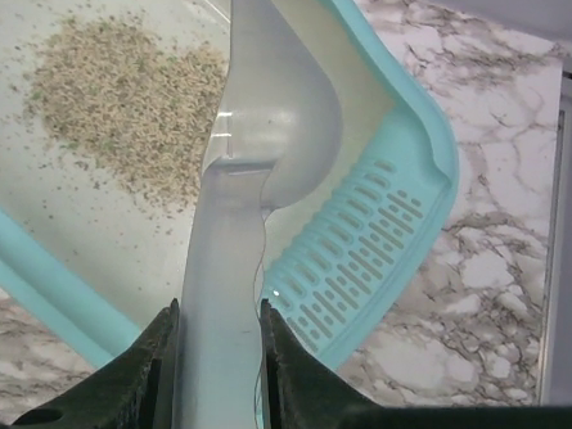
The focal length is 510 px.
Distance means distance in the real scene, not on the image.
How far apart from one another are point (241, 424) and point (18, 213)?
37.9 centimetres

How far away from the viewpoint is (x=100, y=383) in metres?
0.09

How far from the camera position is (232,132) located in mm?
162

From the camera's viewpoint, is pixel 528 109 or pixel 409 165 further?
pixel 528 109

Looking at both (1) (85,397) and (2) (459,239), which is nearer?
(1) (85,397)

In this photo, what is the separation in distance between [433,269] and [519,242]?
106 mm

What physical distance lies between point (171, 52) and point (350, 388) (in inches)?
17.32

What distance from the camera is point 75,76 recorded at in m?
0.44

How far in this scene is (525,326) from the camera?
1.741 ft

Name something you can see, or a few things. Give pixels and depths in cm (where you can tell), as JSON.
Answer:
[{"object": "slotted lip", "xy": [374, 245], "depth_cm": 38.2}, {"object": "clear plastic scoop", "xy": [260, 161]}]

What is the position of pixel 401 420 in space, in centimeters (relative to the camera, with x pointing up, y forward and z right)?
(-1.4, 3.3, 0.8)

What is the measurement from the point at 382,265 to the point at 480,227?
0.666 ft

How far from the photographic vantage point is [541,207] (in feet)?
1.84

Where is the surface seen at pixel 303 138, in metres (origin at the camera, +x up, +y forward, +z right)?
(0.025, 0.169, 0.006)

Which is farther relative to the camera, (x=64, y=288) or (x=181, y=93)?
(x=181, y=93)

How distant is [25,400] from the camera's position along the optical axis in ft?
1.27

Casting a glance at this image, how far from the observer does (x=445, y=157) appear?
41.1 centimetres

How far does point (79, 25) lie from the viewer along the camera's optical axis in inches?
17.78
